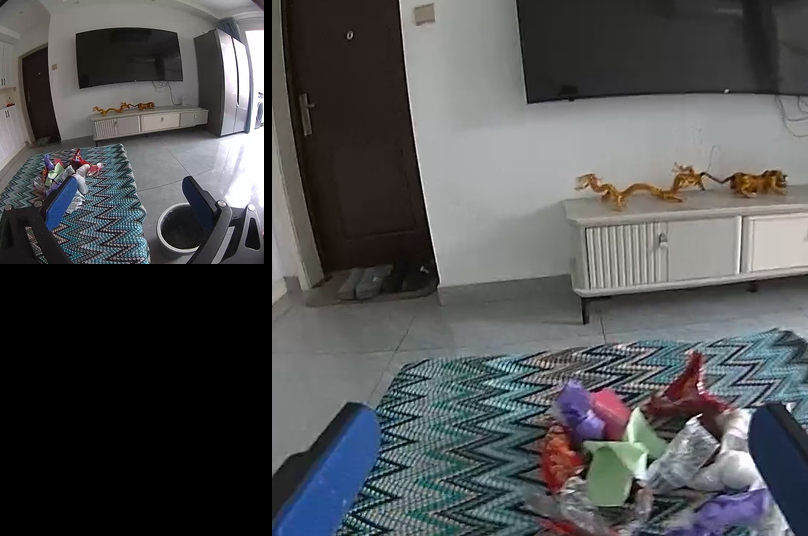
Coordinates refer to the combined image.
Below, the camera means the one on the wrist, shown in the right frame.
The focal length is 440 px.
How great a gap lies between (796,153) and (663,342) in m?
1.57

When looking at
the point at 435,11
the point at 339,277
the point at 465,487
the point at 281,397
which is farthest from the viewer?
the point at 339,277

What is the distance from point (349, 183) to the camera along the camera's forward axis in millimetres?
2393

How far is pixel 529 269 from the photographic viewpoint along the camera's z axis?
1.89 metres

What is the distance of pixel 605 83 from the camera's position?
1.56 m

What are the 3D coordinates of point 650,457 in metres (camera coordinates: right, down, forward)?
(0.101, 0.175, 0.373)

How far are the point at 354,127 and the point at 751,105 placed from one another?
2055mm

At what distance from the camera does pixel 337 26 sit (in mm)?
2092

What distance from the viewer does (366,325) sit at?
1.87m

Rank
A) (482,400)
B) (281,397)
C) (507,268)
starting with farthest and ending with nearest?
(507,268), (281,397), (482,400)

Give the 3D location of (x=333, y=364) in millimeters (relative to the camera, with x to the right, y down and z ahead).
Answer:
(-814, 373, 1574)

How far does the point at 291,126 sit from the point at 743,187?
8.124 ft

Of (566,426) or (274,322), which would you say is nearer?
(566,426)

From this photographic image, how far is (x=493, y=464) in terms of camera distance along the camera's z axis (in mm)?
417

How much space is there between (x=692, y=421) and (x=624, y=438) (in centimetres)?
6.8

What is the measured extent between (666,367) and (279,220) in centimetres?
248.9

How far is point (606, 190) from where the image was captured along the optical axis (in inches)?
64.09

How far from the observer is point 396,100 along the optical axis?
221.2 cm

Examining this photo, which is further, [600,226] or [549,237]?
[549,237]

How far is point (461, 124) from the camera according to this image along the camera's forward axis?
5.552 ft

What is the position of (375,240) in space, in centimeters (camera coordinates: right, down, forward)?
(-97.7, -15.9, 249.2)

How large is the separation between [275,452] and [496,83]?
1528 millimetres
